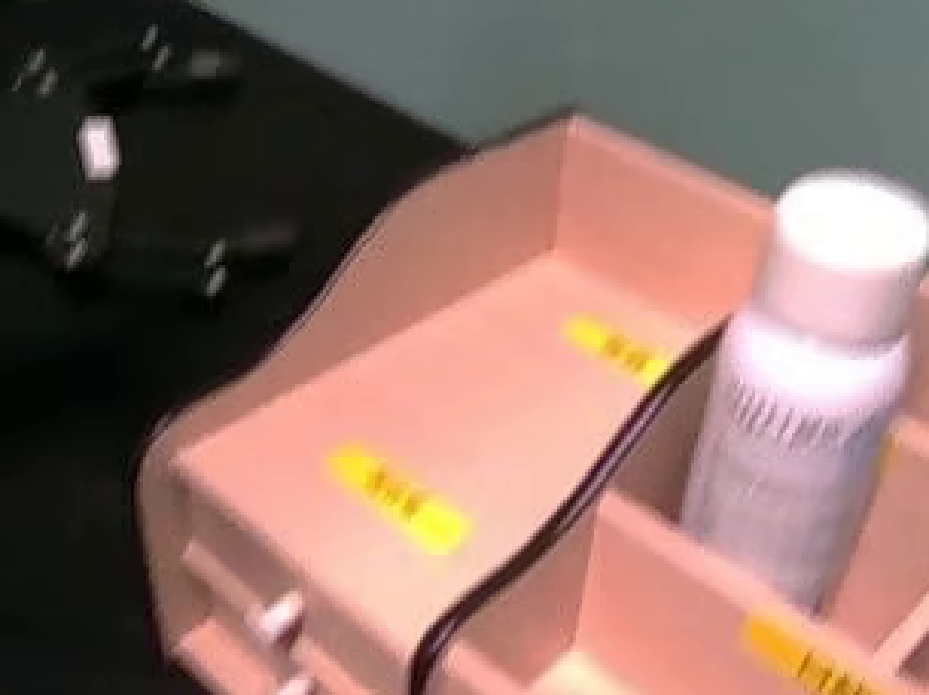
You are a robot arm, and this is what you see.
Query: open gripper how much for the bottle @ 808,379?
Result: about 1.6 inches
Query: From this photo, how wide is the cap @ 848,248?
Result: about 1.3 inches
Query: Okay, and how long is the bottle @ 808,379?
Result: about 4.0 inches
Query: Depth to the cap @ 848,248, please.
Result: about 10.1 inches
